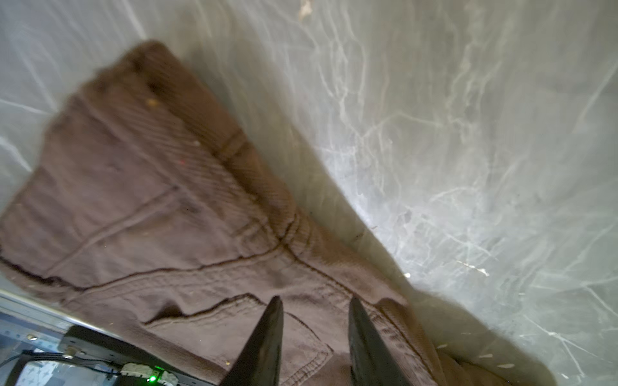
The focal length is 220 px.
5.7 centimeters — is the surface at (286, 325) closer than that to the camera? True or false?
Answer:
False
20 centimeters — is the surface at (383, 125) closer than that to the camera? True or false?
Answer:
True
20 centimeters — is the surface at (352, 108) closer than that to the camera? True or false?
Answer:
True
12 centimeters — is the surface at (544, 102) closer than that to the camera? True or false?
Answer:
True
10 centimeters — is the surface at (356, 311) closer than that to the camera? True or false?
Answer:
True
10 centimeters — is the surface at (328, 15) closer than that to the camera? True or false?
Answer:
True
